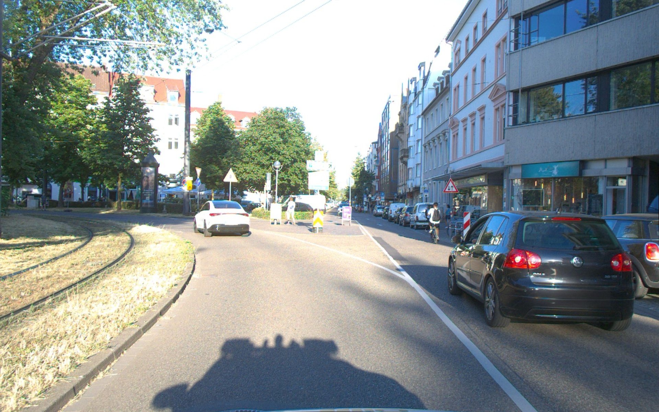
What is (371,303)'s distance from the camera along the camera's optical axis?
8.65 meters

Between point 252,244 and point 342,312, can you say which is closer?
point 342,312

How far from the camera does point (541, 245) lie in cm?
632

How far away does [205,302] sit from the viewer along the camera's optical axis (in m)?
8.63

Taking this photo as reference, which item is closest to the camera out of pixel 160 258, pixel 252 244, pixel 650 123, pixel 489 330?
pixel 489 330

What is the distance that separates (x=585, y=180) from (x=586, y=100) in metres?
4.23

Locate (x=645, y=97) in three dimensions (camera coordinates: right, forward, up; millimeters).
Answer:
(14989, 26707, 4832)

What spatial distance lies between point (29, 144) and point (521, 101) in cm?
2695

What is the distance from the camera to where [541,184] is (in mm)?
30715

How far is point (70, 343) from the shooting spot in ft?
18.9

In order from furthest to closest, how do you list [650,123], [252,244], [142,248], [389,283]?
1. [650,123]
2. [252,244]
3. [142,248]
4. [389,283]

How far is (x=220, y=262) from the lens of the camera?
1435cm

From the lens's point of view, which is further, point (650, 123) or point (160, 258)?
point (650, 123)

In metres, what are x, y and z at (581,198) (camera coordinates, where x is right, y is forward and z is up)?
(13.66, 30.66, 0.21)

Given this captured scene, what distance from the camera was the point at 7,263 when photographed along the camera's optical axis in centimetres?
1244

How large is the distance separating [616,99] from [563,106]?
274cm

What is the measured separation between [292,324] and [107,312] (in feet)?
7.94

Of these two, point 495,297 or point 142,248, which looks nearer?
point 495,297

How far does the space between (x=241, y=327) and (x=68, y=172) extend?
56285mm

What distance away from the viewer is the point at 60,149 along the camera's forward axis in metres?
58.8

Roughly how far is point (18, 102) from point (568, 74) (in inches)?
1022

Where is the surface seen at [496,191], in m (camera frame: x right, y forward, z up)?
(10.41, 35.79, 0.70)

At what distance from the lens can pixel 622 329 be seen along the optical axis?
6.81 meters
